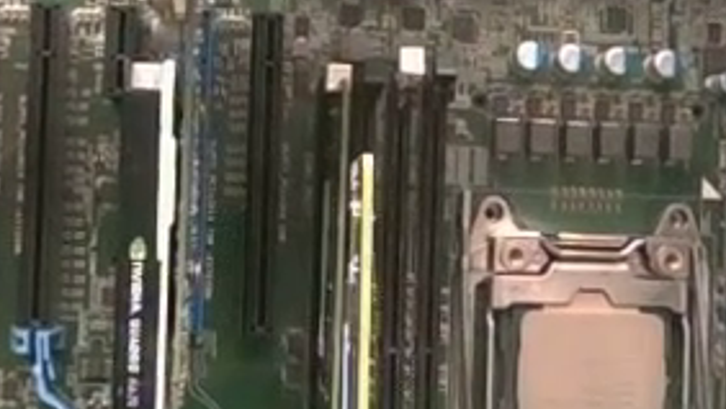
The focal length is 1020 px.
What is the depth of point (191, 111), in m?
0.229
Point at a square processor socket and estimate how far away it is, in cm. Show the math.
Location: (590, 366)
Endpoints: (516, 372), (665, 372)
Apparent size = 665 - 516 = 149 px
True size: about 4.4 cm
Distance from the camera = focal length * true size / apparent size = 1020 * 4.4 / 149 = 30.1 cm
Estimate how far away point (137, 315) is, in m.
0.220
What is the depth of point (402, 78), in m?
0.280
